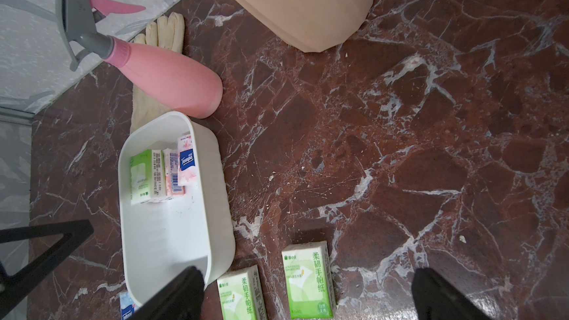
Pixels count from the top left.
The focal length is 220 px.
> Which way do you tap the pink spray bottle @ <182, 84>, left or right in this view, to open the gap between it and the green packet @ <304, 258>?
Left
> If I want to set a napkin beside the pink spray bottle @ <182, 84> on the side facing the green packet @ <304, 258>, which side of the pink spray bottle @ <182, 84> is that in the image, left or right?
Right
